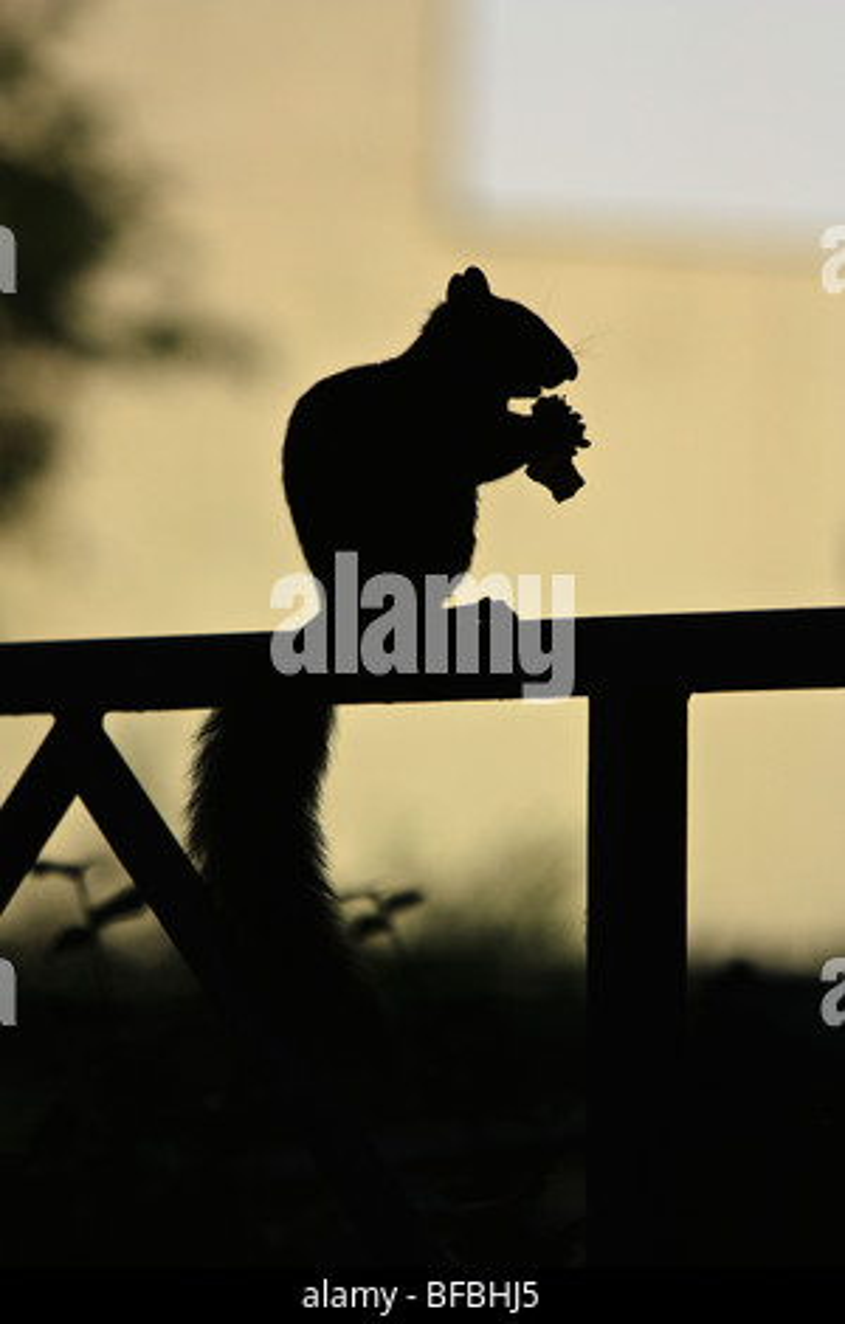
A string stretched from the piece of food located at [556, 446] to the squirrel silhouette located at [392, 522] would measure 14cm.
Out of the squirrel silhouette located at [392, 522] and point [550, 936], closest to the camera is the squirrel silhouette located at [392, 522].
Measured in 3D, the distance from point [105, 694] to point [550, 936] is 68cm.
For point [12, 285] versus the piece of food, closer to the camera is the piece of food.
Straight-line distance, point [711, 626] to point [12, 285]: 98cm.
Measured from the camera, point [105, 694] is 119cm away.
